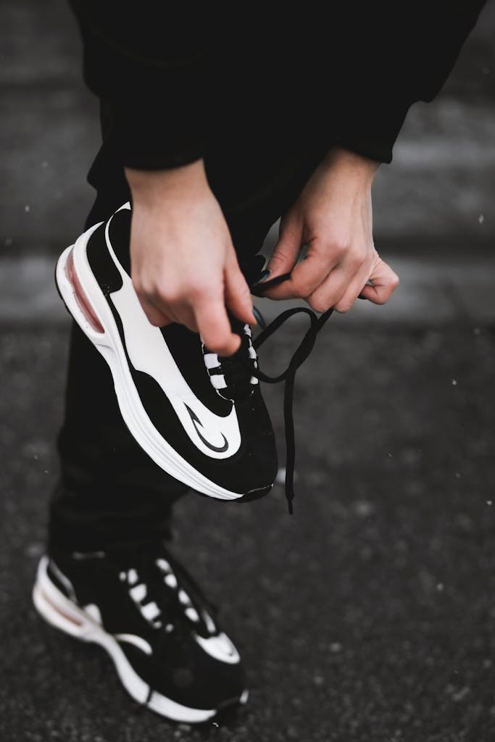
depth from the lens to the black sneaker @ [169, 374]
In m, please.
0.985 m
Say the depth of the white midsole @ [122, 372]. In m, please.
0.991 m
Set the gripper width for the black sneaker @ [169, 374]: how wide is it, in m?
0.123 m
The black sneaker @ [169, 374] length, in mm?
259 mm
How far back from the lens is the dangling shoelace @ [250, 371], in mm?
993 mm
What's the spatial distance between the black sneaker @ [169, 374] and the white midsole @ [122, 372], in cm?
4.0 cm
